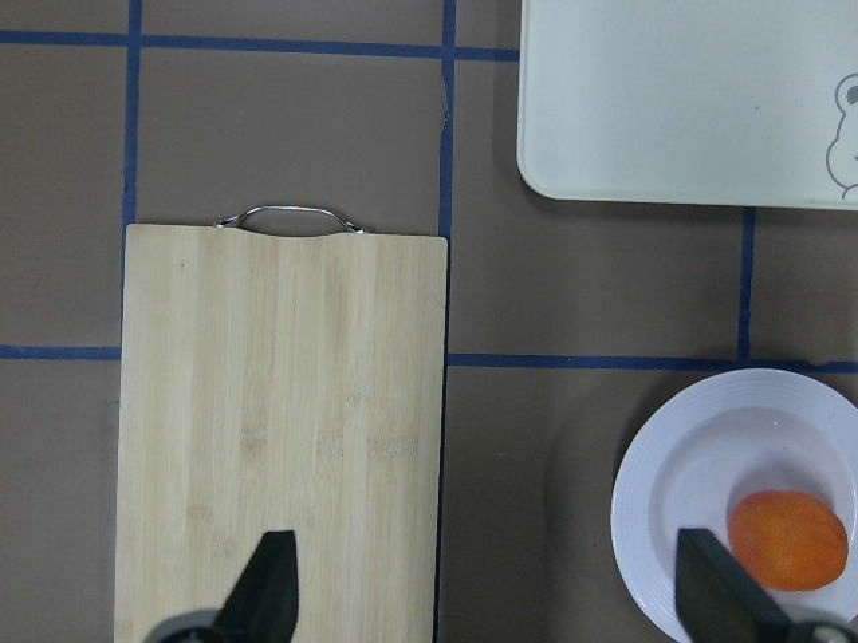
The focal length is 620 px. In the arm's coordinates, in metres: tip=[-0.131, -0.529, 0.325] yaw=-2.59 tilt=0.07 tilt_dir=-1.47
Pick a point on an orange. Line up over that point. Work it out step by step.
Orange: at (787, 539)
Going straight down, the gripper lands at: (437, 379)
Offset right in the image ≈ 0.241 m
Offset up in the image ≈ -0.108 m
Image right, in the arm's axes = (cos(yaw), sin(yaw)) = (cos(-2.59), sin(-2.59)) = (-0.852, -0.524)
Image up, in the arm's axes = (-sin(yaw), cos(yaw)) = (0.524, -0.852)
Move = offset right × image right + offset up × image up = 0.241 × (-0.852, -0.524) + (-0.108) × (0.524, -0.852) = (-0.262, -0.034) m
Goal = tip + move = (-0.131, -0.529) + (-0.262, -0.034) = (-0.393, -0.563) m
Distance to move = √((-0.262)² + (-0.034)²) = 0.264 m
Lined up to begin with (within 0.02 m)? 0.264 ≥ 0.02, so no
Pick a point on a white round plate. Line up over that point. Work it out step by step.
White round plate: at (740, 434)
Going straight down, the gripper lands at: (437, 379)
Offset right in the image ≈ 0.237 m
Offset up in the image ≈ -0.047 m
Image right, in the arm's axes = (cos(yaw), sin(yaw)) = (cos(-2.59), sin(-2.59)) = (-0.852, -0.524)
Image up, in the arm's axes = (-sin(yaw), cos(yaw)) = (0.524, -0.852)
Move = offset right × image right + offset up × image up = 0.237 × (-0.852, -0.524) + (-0.047) × (0.524, -0.852) = (-0.227, -0.084) m
Goal = tip + move = (-0.131, -0.529) + (-0.227, -0.084) = (-0.358, -0.613) m
Distance to move = √((-0.227)² + (-0.084)²) = 0.242 m
Lined up to begin with (within 0.02 m)? 0.242 ≥ 0.02, so no
